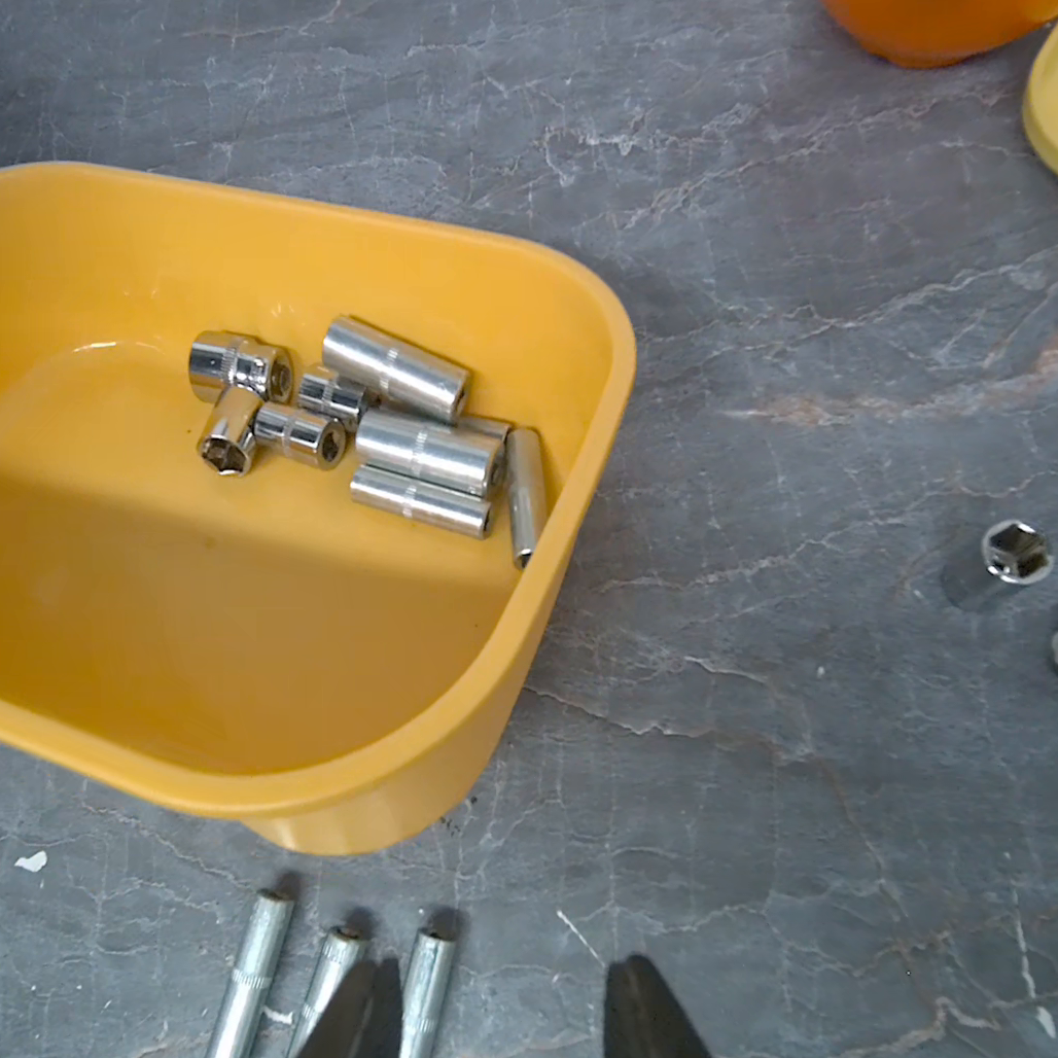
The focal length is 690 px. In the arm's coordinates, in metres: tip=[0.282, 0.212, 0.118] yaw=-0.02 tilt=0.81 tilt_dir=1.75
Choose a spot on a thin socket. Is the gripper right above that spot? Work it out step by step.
Thin socket: at (235, 1031)
Where the gripper would land: (580, 920)
Gap right in the picture ~ -0.098 m
Gap up in the picture ~ -0.029 m
Picture right, in the arm's axes = (cos(yaw), sin(yaw)) = (cos(-0.02), sin(-0.02)) = (1.000, -0.020)
Picture up, in the arm's axes = (-sin(yaw), cos(yaw)) = (0.020, 1.000)
Move = gap right * picture right + gap up * picture up = -0.098 * (1.000, -0.020) + (-0.029) * (0.020, 1.000) = (-0.099, -0.027) m
Target = tip + move = (0.282, 0.212) + (-0.099, -0.027) = (0.183, 0.185) m
Length of the move = sqrt((-0.099)**2 + (-0.027)**2) = 0.103 m
Lined up (within 0.02 m)? 0.103 >= 0.02, so no
